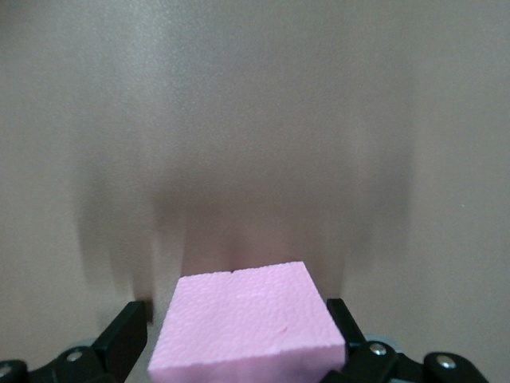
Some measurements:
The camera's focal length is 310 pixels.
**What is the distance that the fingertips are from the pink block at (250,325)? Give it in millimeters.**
58 millimeters

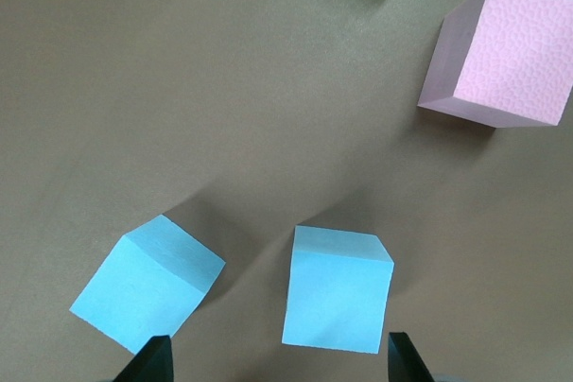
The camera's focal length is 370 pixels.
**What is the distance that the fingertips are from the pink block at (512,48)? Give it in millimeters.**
183 millimeters

